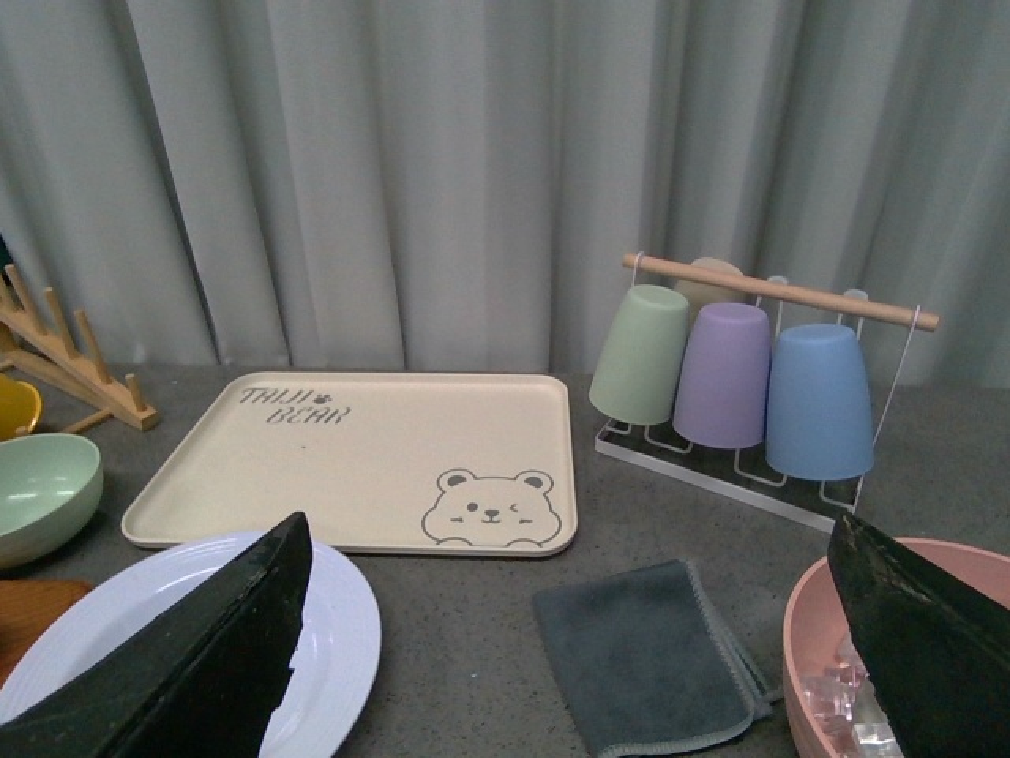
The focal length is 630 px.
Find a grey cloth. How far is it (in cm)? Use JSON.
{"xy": [647, 656], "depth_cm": 40.6}
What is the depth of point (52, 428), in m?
0.662
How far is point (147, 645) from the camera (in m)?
0.070
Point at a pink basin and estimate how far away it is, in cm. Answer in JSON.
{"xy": [837, 679], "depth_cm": 36.0}
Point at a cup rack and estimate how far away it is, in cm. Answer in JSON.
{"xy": [821, 297], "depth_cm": 50.4}
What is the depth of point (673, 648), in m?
0.410
